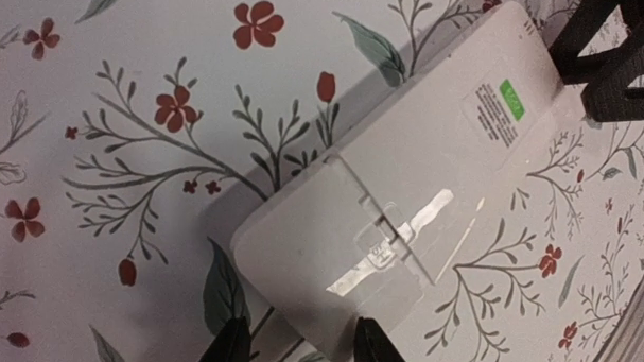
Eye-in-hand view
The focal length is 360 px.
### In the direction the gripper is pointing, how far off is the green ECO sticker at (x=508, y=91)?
That'd be 4.9 cm.

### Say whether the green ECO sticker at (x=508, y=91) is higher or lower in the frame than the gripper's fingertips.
In the frame, the green ECO sticker at (x=508, y=91) appears higher than the gripper's fingertips.

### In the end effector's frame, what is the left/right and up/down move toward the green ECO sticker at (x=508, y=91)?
Move the gripper 7.3 cm right and 5.8 cm up.

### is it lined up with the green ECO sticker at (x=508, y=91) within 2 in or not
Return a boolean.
False

